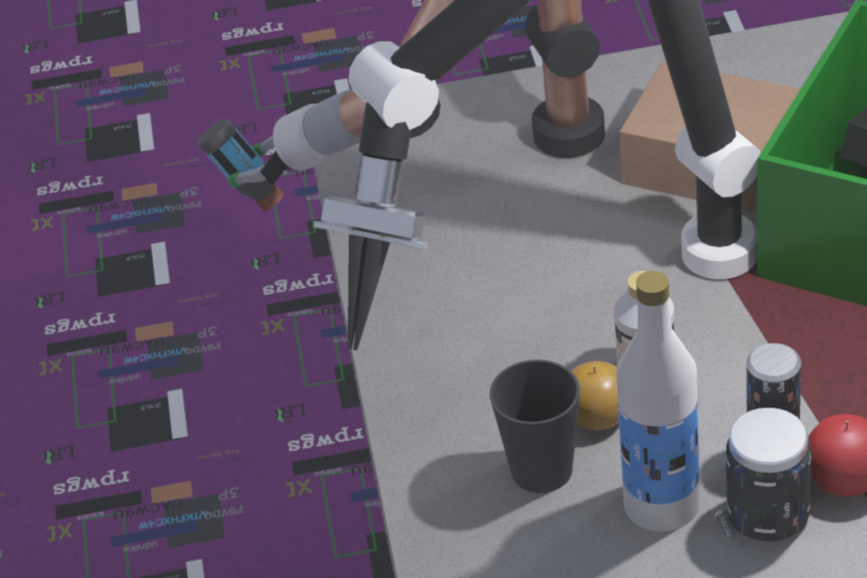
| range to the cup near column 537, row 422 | 2.27 metres |
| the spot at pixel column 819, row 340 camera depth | 2.47 metres |
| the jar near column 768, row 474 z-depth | 2.21 metres |
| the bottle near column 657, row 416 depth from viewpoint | 2.19 metres |
